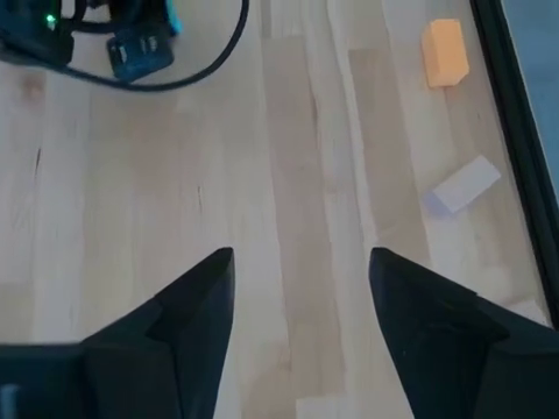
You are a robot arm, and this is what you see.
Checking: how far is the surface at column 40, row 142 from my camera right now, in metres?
0.383
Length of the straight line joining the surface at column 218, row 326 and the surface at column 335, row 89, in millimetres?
364
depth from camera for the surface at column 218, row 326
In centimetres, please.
8.7
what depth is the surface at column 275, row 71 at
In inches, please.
16.2
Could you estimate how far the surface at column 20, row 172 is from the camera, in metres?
0.375
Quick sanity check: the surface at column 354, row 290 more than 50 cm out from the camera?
no
